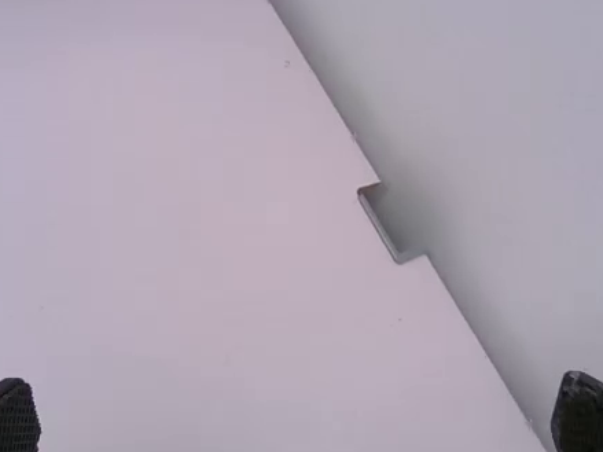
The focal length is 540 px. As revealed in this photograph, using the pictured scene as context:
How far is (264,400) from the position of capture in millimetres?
300

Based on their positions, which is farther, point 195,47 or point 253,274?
point 195,47

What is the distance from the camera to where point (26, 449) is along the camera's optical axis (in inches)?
3.64

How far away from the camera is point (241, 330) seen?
31.4 cm

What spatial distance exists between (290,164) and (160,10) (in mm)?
161

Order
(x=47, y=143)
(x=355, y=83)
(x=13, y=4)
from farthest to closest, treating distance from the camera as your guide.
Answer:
(x=355, y=83) > (x=13, y=4) > (x=47, y=143)

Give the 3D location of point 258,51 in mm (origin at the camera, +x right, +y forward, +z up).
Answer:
(-35, 441, 144)

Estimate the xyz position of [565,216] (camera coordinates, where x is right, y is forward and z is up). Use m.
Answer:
(0.166, 0.340, 0.006)

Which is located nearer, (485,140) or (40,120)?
(40,120)

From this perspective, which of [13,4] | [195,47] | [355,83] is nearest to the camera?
[13,4]

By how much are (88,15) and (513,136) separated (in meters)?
0.31

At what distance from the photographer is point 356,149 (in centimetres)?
43.7

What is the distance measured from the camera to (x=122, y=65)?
1.212ft

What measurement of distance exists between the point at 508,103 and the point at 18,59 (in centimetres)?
31.8

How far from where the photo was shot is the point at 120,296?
0.29 m

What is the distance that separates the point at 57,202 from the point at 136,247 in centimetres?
5.1

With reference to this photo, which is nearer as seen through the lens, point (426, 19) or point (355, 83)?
point (426, 19)

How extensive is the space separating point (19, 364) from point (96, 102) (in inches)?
6.79

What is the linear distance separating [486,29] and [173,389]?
294 millimetres

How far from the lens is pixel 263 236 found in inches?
13.89

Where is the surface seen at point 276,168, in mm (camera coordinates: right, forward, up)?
(-18, 387, 42)

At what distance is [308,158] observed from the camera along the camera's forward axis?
40.6 centimetres

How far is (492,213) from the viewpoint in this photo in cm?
38.1
